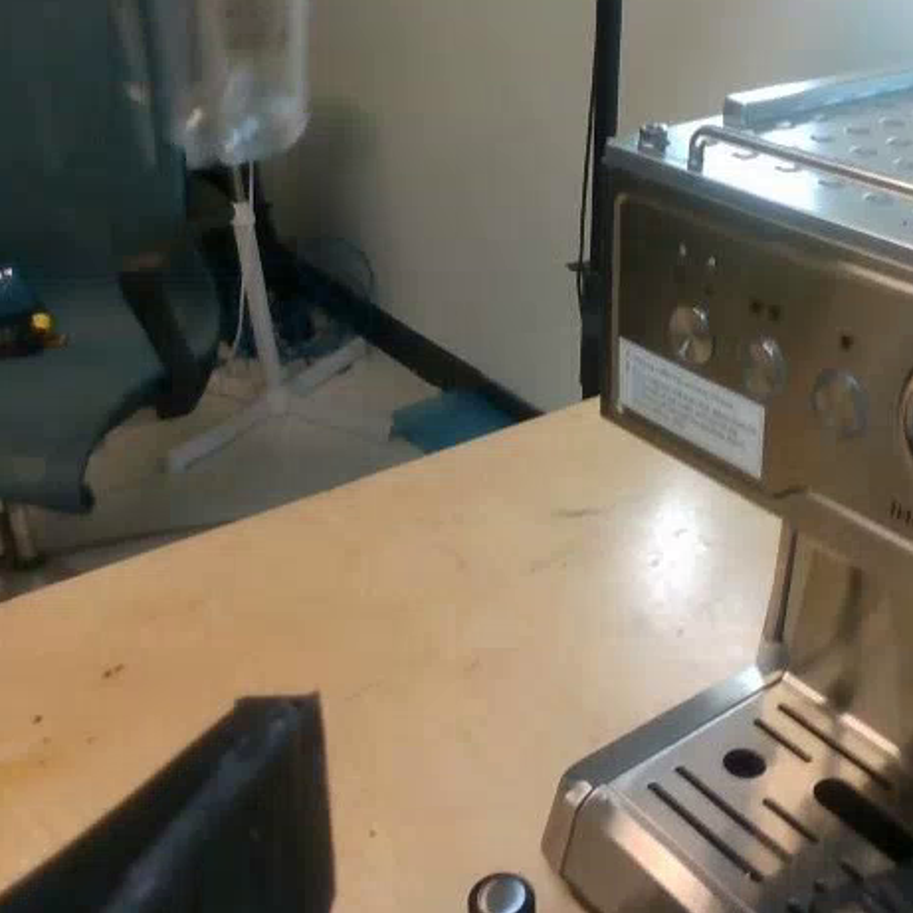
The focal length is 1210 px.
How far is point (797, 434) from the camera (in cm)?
35.8
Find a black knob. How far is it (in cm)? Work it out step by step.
Position in the image: (502, 898)
Endpoints: (468, 905), (533, 905)
Span in the image = 533 − 468 = 65 px
Actual span ≈ 2.3 cm
Depth = focal length × actual span ÷ span in the image = 1210 × 2.3 ÷ 65 = 42.8 cm
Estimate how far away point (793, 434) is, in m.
0.359
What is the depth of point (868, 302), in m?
0.320
